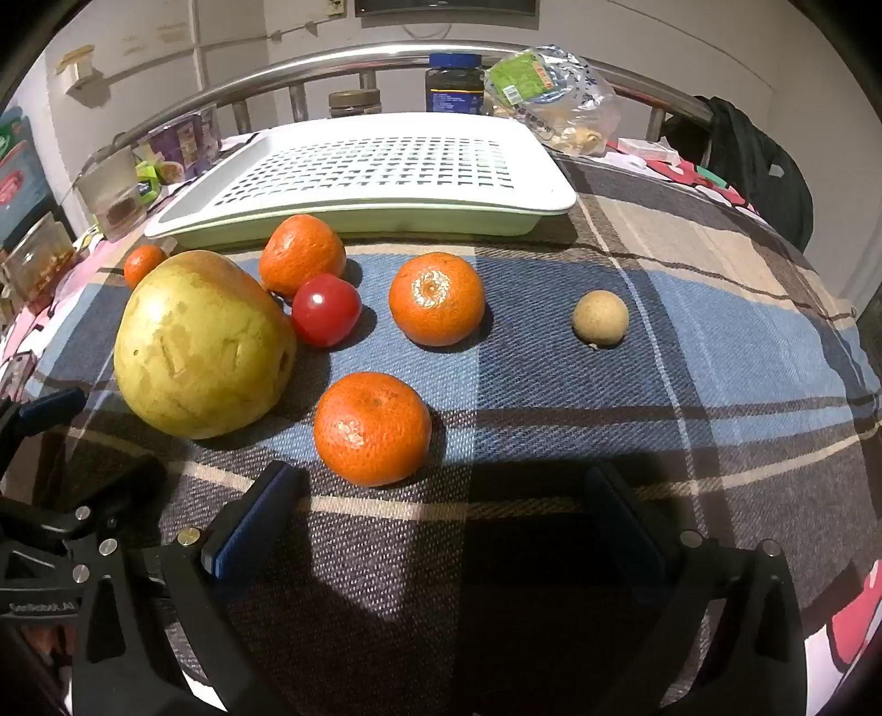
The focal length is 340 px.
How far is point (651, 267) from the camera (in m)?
0.189
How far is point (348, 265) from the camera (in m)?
0.181
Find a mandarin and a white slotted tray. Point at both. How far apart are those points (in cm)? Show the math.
Mandarin: pixel (372, 426), depth ≈ 9.1 cm
White slotted tray: pixel (412, 172), depth ≈ 24.5 cm
Difference across the image ≈ 17.6 cm
Depth difference = 24.5 − 9.1 = 15.4 cm
Total distance = √(difference across the image² + depth difference²) = √(17.6² + 15.4²) = 23.4 cm
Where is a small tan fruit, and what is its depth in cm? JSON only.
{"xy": [598, 314], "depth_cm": 13.5}
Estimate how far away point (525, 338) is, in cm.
14.9
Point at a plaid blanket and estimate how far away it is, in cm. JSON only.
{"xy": [461, 587], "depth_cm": 8.8}
